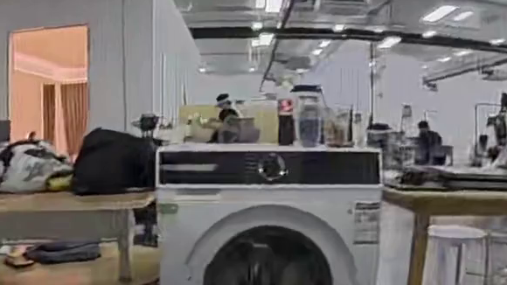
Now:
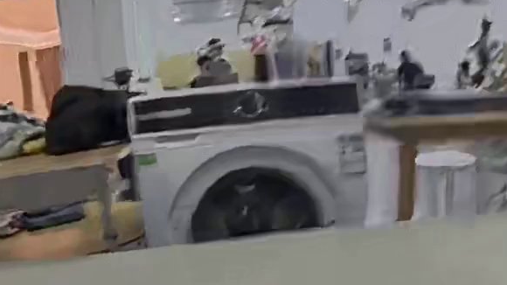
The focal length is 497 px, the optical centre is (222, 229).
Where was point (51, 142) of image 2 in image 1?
[77, 182]
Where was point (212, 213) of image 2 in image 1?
[225, 268]
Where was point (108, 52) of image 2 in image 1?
[135, 96]
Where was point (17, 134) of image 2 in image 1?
[44, 169]
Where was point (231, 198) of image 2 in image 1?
[245, 255]
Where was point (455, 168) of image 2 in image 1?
[466, 241]
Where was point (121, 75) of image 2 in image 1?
[147, 121]
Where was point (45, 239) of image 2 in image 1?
[60, 275]
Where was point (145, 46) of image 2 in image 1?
[170, 94]
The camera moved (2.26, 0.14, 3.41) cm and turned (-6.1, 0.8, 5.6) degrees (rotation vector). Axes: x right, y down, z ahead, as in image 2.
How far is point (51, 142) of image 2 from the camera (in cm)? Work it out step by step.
In image 1: (77, 182)
Lens distortion: too large to triangulate
Depth ≈ 119.2 cm
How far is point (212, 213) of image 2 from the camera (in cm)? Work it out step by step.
In image 1: (225, 268)
Lens distortion: small
With the camera's turn undone = (225, 268) rotated by (6.1, -0.8, -5.6) degrees = (219, 215)
Parallax in x = 219 − 212 = 7 px, too small to triangulate
Depth ≈ 126.7 cm
